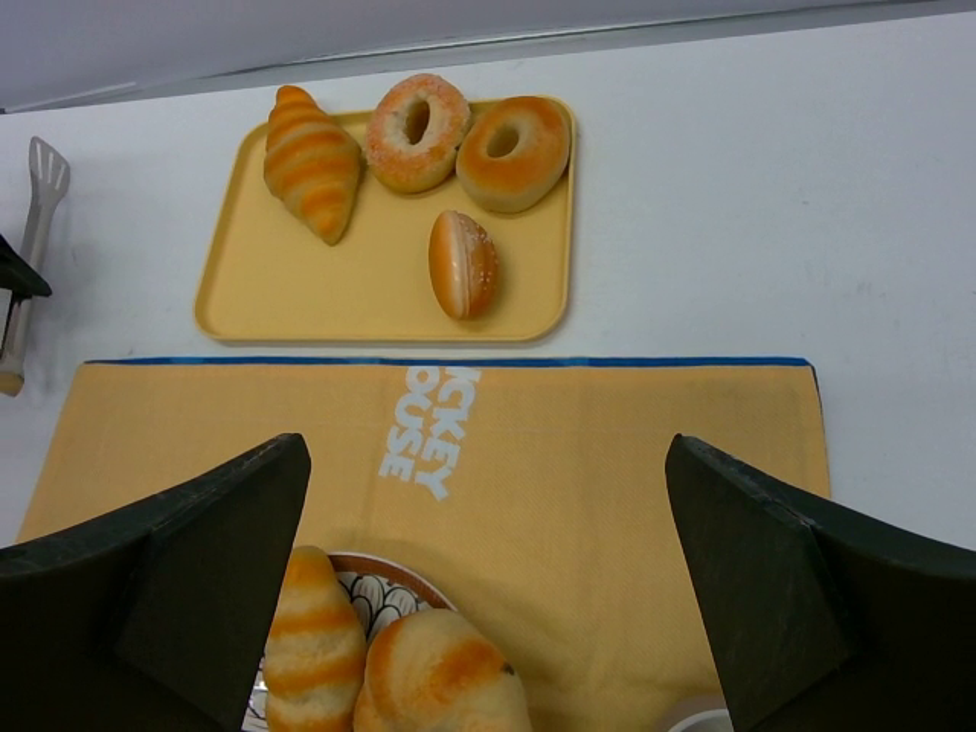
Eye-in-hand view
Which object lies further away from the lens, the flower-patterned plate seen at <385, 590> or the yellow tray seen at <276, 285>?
The yellow tray
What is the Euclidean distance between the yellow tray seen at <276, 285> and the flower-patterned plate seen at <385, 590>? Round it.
0.26 metres
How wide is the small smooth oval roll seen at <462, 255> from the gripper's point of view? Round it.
0.05 metres
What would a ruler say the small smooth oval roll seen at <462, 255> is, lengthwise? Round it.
0.08 metres
